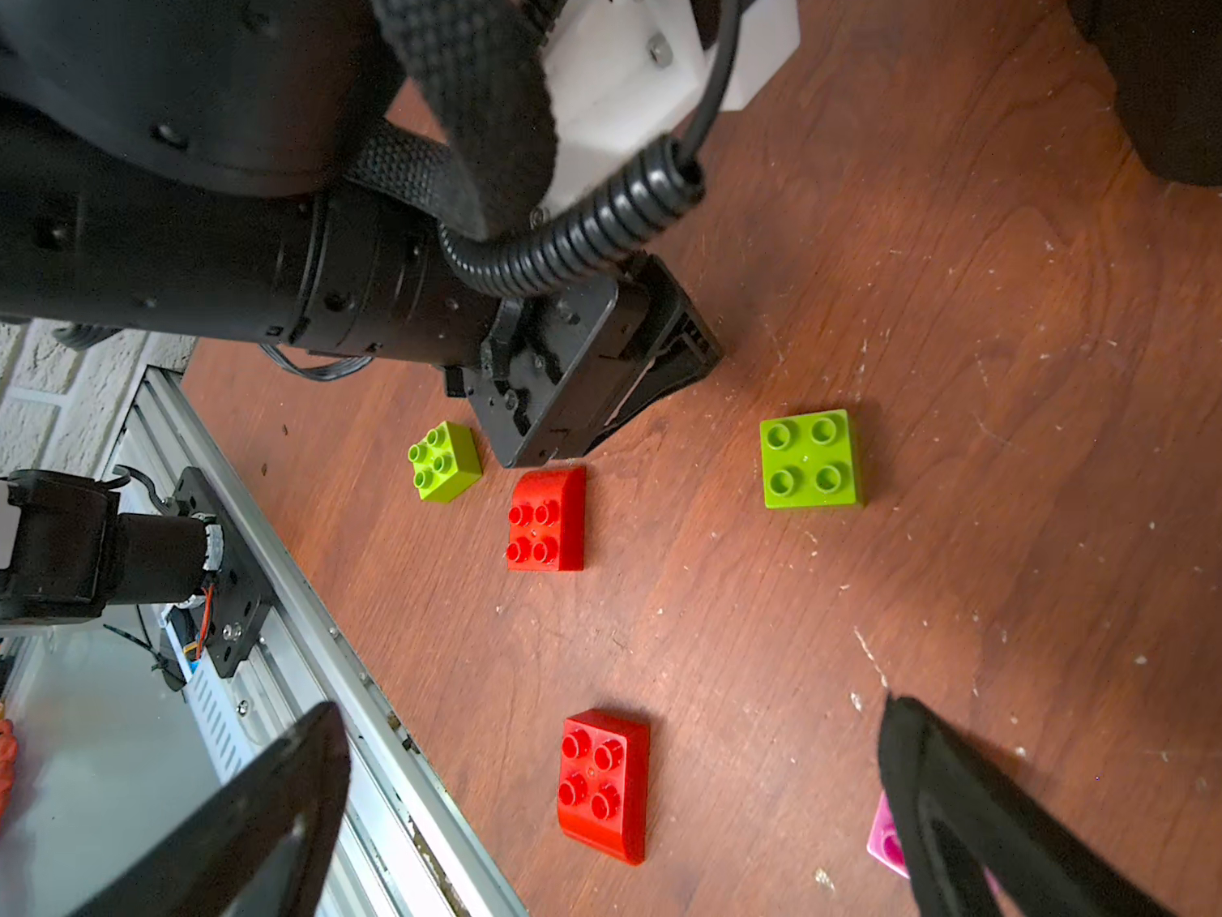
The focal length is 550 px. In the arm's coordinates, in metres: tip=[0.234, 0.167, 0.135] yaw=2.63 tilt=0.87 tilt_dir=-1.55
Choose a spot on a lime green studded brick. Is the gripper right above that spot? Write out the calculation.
Lime green studded brick: at (805, 445)
Where the gripper would land: (800, 650)
Error right in the image ≈ 0.011 m
Error up in the image ≈ 0.068 m
Image right, in the arm's axes = (cos(yaw), sin(yaw)) = (cos(2.63), sin(2.63)) = (-0.872, 0.490)
Image up, in the arm's axes = (-sin(yaw), cos(yaw)) = (-0.490, -0.872)
Move = error right · image right + error up · image up = 0.011 · (-0.872, 0.490) + 0.068 · (-0.490, -0.872) = (-0.043, -0.054) m
Goal = tip + move = (0.234, 0.167) + (-0.043, -0.054) = (0.191, 0.113) m
Distance to move = √((-0.043)² + (-0.054)²) = 0.069 m
Lined up (within 0.02 m)? 0.069 ≥ 0.02, so no
